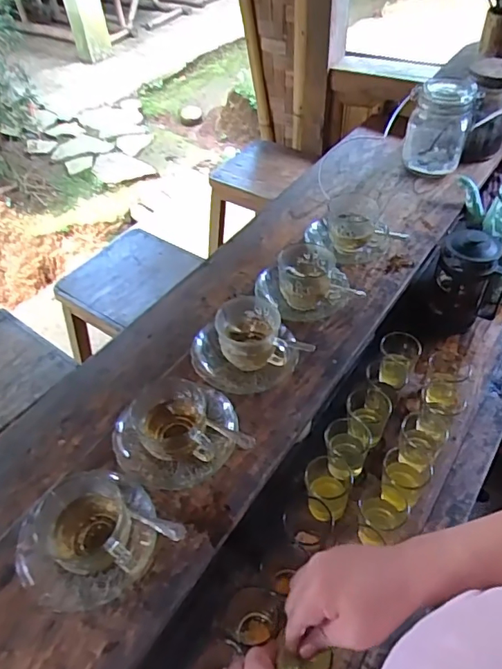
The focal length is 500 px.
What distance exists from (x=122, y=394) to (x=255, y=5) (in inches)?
46.03

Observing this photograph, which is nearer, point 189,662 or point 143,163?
point 189,662

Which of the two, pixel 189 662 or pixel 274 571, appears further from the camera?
pixel 274 571

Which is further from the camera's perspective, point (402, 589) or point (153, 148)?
point (153, 148)

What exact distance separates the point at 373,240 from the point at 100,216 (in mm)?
2030

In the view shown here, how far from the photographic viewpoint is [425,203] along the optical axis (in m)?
0.88

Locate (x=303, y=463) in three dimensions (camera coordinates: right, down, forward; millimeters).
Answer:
(77, 189, 728)

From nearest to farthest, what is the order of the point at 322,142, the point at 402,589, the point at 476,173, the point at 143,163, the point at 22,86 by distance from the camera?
1. the point at 402,589
2. the point at 476,173
3. the point at 322,142
4. the point at 22,86
5. the point at 143,163

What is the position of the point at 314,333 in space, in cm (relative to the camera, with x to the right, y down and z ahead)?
(8.8, -0.1, 69.3)

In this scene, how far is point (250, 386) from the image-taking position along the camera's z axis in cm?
63.3

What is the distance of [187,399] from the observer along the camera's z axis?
575 mm

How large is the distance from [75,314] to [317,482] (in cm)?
76.9

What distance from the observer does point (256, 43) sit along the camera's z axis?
4.656 ft

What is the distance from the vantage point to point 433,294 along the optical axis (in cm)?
85.8

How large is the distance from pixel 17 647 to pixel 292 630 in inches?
10.00

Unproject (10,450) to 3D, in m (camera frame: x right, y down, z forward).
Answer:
(-0.365, 0.176, 0.752)

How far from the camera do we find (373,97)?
53.55 inches

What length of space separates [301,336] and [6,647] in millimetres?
473

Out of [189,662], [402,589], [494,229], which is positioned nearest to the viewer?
[402,589]

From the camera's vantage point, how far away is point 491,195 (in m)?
1.07

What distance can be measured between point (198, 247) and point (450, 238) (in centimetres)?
198.0

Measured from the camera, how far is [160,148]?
276.7 cm

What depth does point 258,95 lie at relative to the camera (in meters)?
1.54
